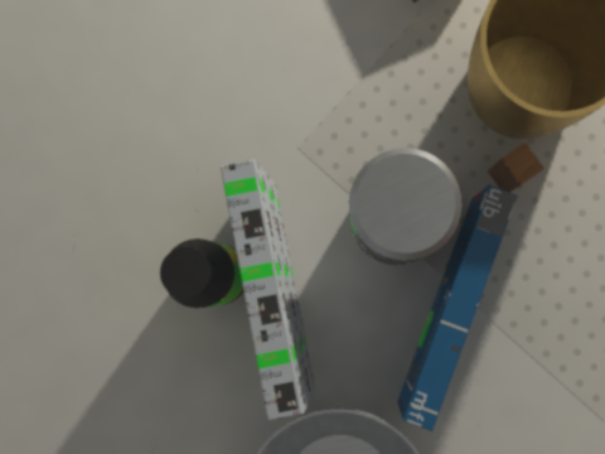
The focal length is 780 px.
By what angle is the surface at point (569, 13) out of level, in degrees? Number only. 86
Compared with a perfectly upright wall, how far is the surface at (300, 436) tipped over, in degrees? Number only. 36
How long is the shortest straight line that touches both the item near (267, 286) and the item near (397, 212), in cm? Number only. 4.9
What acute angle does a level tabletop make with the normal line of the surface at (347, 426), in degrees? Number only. 38
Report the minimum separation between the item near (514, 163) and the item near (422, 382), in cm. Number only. 1.1
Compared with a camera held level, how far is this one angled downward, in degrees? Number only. 84
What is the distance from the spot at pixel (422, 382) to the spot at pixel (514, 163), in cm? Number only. 15.6
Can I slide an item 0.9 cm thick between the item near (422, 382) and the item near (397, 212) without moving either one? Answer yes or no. yes
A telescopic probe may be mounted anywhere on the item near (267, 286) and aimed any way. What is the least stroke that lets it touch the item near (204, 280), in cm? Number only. 1.0
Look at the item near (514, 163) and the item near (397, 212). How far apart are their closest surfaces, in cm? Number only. 4.3
